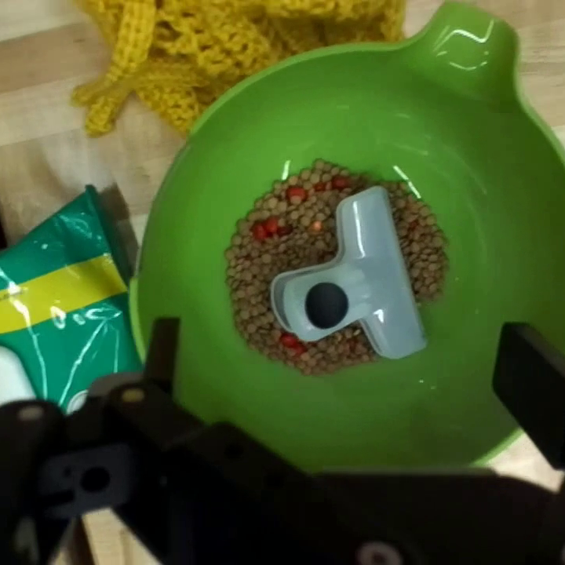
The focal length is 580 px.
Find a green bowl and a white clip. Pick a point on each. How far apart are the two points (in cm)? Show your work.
Green bowl: at (526, 204), depth ≈ 25.8 cm
White clip: at (362, 275), depth ≈ 28.2 cm
Offset in the image plane ≈ 7.5 cm
Depth offset = 28.2 - 25.8 = 2.4 cm
Total distance = sqrt(offset in the image plane^2 + depth offset^2) = sqrt(7.5^2 + 2.4^2) = 7.9 cm
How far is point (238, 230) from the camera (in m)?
0.31
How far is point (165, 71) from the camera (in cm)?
26.7
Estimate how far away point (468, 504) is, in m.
0.09
